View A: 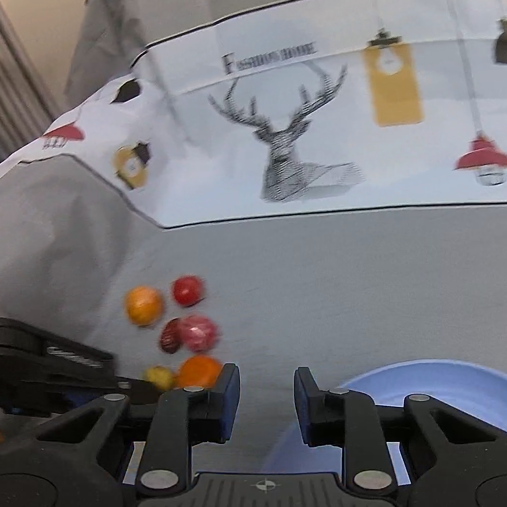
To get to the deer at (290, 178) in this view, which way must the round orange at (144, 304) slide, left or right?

right

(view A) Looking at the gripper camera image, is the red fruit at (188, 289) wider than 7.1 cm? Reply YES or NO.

NO

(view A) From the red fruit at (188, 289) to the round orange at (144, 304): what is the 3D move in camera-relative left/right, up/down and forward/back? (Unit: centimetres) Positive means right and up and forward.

(-4.2, -1.4, -0.4)

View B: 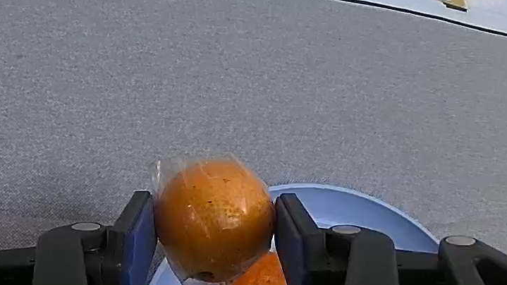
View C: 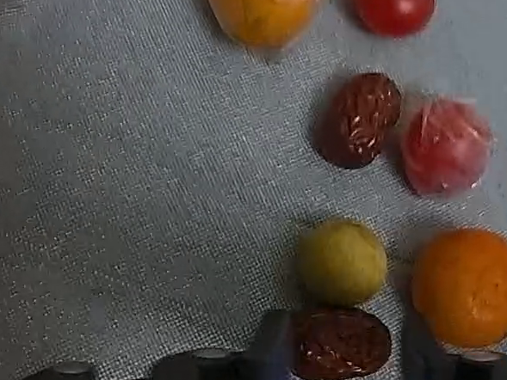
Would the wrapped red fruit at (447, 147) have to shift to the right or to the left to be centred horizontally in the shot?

left

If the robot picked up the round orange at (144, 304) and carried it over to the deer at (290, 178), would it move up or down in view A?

up

